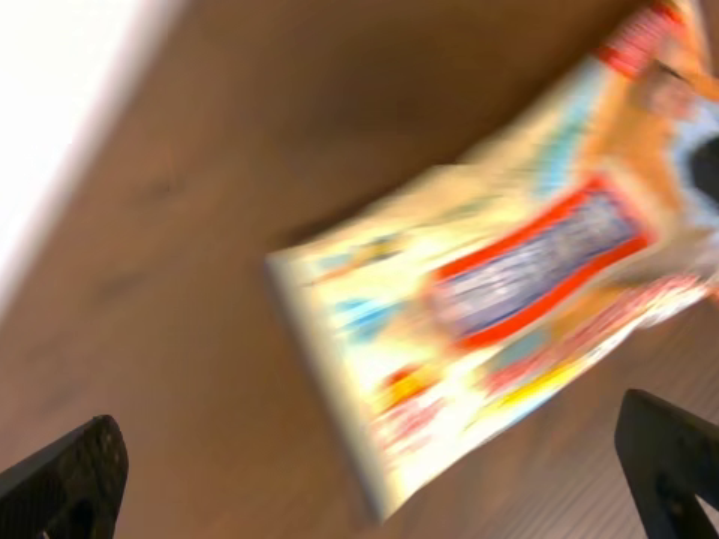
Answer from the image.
the snack bag located at (468,294) L/R of the jaws:
right
forward reach from the gripper tips to the snack bag located at (468,294):
14.8cm
